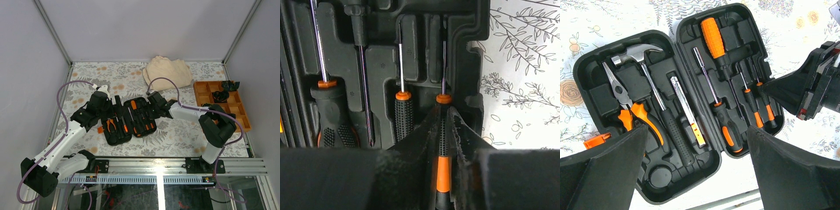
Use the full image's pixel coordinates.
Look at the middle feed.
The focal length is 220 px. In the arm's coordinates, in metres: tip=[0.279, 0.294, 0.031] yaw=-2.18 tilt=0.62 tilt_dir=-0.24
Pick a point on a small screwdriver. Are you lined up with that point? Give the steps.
Small screwdriver: at (443, 164)
Spot straight below the gripper: (443, 111)
Error right in the image ≈ -0.001 m
Error up in the image ≈ -0.042 m
Image right, in the arm's axes = (cos(yaw), sin(yaw)) = (cos(-2.18), sin(-2.18)) = (-0.572, -0.820)
Image up, in the arm's axes = (-sin(yaw), cos(yaw)) = (0.820, -0.572)
Move = error right · image right + error up · image up = -0.001 · (-0.572, -0.820) + (-0.042) · (0.820, -0.572) = (-0.034, 0.025) m
Target = tip + move = (0.279, 0.294) + (-0.034, 0.025) = (0.245, 0.319) m
Distance to move = √((-0.034)² + 0.025²) = 0.042 m
Lined up (within 0.02 m)? 0.042 ≥ 0.02, so no
